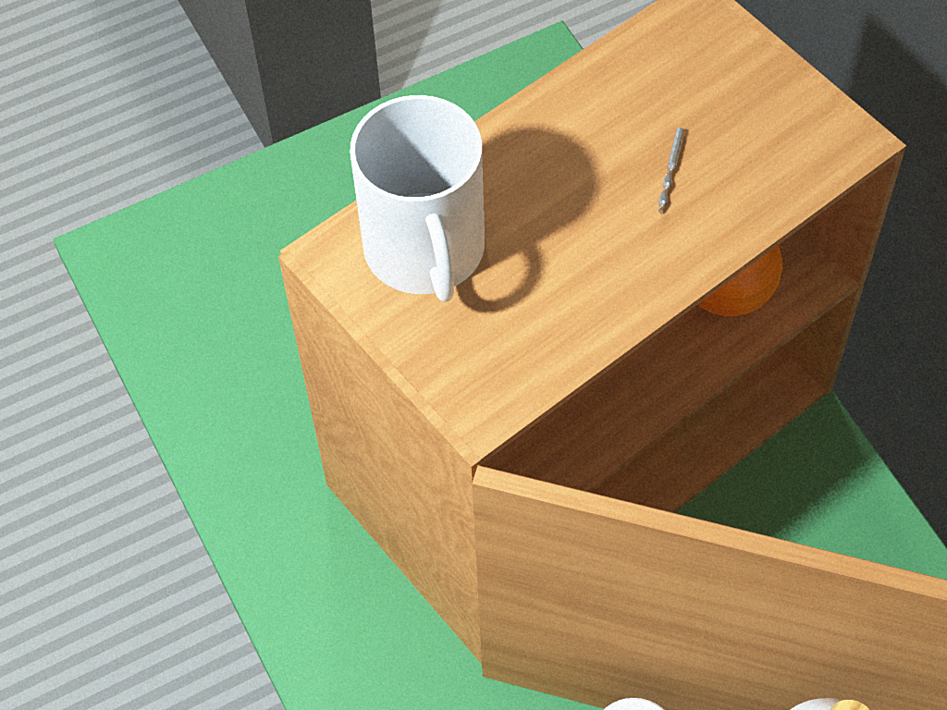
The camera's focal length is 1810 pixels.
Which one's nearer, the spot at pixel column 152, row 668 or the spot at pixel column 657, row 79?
The spot at pixel column 657, row 79 is nearer.

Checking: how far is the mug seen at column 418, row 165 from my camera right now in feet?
Somewhere near 4.1 ft.

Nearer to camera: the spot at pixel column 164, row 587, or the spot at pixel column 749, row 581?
The spot at pixel column 749, row 581, by the look of it.

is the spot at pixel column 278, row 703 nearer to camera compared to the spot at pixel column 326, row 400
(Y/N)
N

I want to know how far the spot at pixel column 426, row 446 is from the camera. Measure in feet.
About 4.1 ft from the camera.

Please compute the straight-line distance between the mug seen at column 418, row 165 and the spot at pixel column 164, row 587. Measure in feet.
My estimate is 4.0 ft.

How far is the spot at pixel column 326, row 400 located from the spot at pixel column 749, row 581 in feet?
Roughly 1.3 ft in a straight line.

